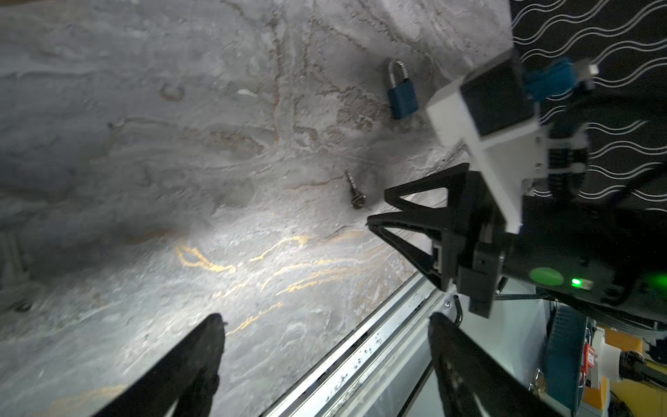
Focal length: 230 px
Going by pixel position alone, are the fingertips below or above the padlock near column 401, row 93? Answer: Below
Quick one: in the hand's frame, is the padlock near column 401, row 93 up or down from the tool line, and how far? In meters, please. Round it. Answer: Up: 0.06m
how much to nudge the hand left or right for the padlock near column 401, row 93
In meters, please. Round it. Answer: Right: 0.09m
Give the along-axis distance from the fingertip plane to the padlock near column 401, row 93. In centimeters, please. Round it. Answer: About 23cm
